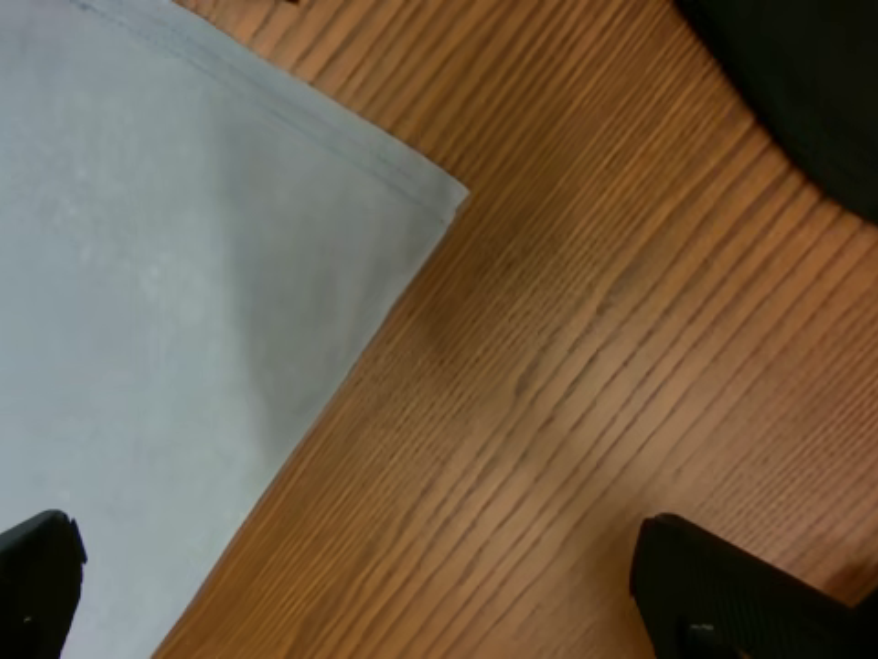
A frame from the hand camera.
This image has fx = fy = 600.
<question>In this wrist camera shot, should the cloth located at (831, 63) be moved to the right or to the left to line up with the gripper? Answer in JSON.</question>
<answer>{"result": "left"}</answer>
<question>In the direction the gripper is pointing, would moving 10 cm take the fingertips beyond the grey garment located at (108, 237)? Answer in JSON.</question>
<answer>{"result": false}</answer>
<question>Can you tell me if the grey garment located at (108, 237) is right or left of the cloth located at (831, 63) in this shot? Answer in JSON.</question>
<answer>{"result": "left"}</answer>
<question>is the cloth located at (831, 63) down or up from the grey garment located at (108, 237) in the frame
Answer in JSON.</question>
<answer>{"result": "up"}</answer>
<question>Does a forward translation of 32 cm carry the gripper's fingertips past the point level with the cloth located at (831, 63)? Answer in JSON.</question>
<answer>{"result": true}</answer>
